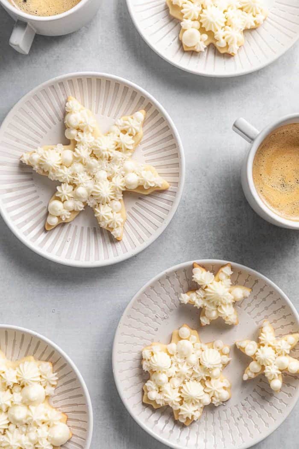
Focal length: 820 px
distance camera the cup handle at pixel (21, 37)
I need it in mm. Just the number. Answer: 660
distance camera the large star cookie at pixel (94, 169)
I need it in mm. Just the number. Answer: 683
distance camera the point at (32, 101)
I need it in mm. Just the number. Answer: 698
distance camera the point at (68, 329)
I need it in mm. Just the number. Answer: 718
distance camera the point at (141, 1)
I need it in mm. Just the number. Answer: 704
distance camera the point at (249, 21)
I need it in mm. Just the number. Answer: 698
